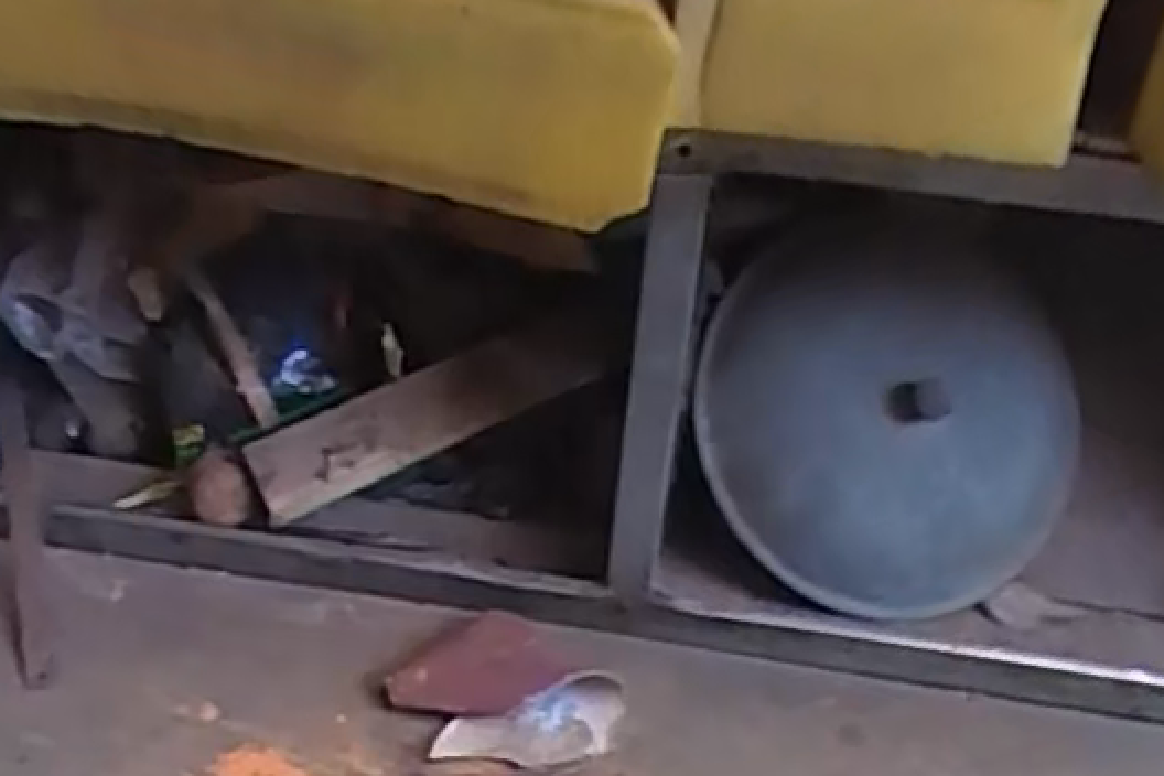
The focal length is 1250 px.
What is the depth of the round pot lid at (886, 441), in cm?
88.0
